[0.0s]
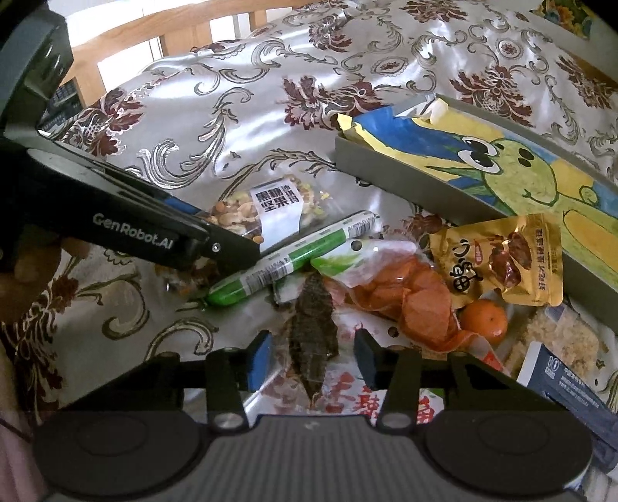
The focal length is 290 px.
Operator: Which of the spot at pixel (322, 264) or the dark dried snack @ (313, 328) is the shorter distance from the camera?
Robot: dark dried snack @ (313, 328)
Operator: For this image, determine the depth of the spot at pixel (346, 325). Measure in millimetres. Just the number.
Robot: 170
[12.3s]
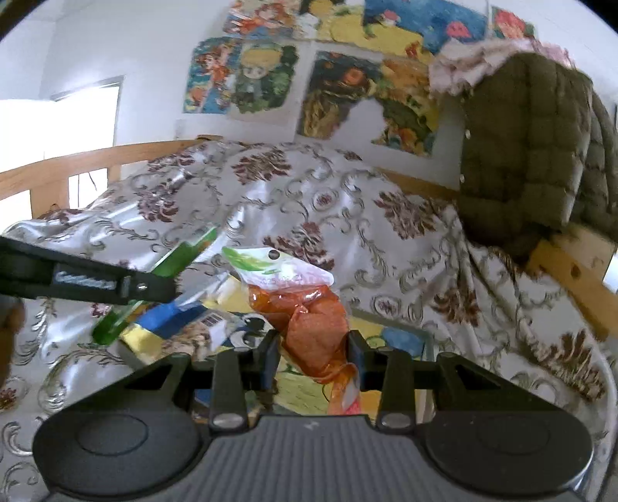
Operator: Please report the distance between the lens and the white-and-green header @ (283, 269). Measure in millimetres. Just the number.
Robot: 170
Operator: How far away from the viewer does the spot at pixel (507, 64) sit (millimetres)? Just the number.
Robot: 490
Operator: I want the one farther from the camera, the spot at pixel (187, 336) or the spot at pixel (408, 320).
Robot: spot at pixel (408, 320)
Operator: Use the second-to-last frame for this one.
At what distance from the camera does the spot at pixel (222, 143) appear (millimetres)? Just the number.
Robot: 238
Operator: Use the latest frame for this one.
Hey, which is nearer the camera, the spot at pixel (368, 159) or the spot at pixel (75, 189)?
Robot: spot at pixel (368, 159)
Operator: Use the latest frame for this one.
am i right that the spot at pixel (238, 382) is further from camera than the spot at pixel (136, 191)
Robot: No.
